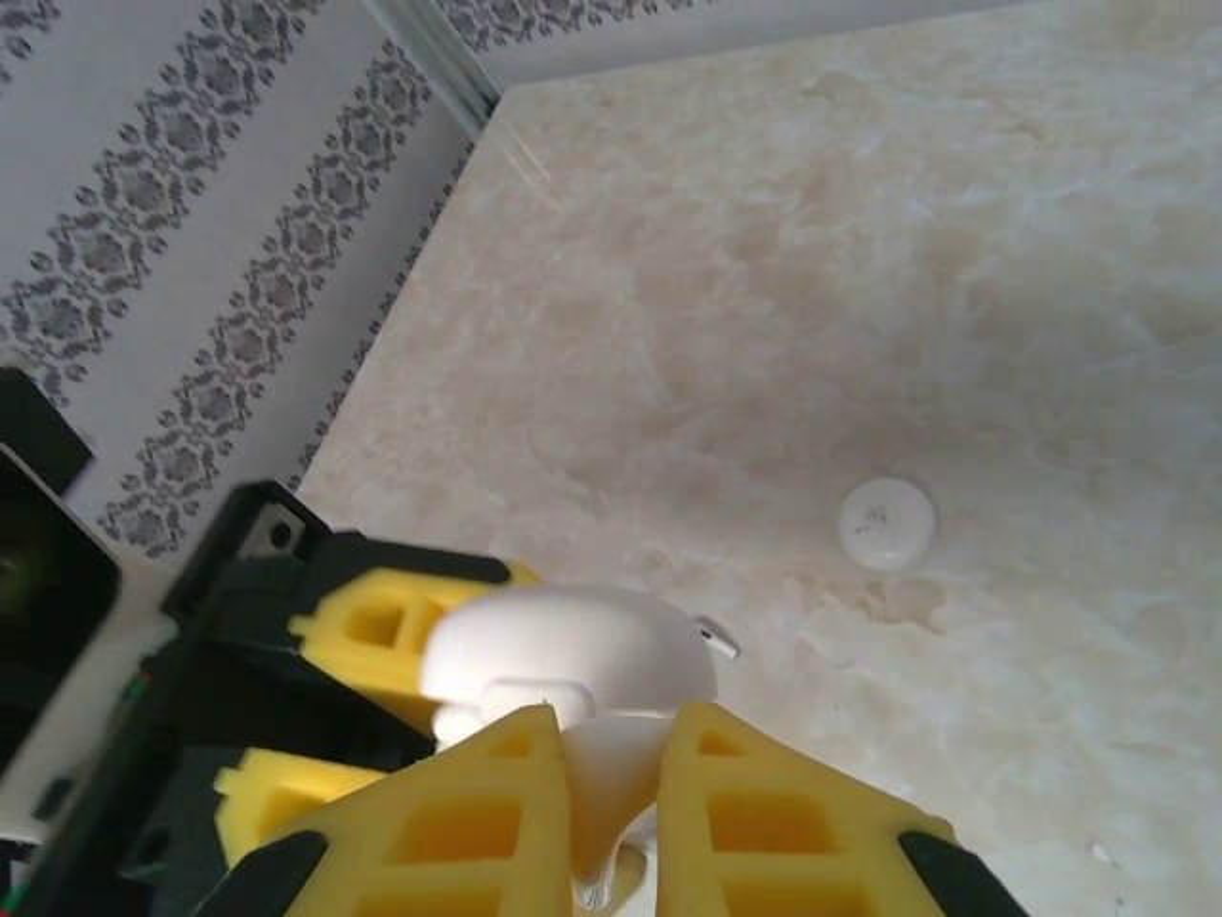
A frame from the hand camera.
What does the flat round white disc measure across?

For the flat round white disc, the width is 1.9 inches.

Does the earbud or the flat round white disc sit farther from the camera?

Comparing how far the earbud and the flat round white disc are from the camera, the farther is the flat round white disc.

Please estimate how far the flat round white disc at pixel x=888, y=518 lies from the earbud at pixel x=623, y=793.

The actual distance between the flat round white disc and the earbud is close to 12.9 inches.

